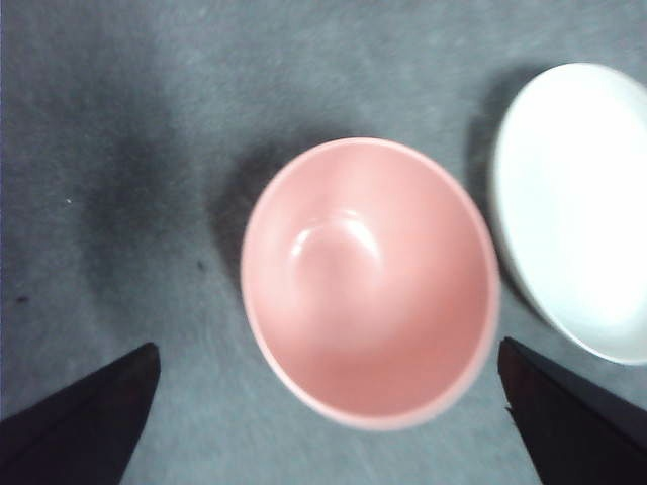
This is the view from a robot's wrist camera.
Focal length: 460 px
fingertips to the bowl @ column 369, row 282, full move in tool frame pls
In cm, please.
right by 2.0; down by 3.5; forward by 11.9

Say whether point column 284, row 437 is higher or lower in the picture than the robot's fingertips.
lower

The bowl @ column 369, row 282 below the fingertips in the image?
no

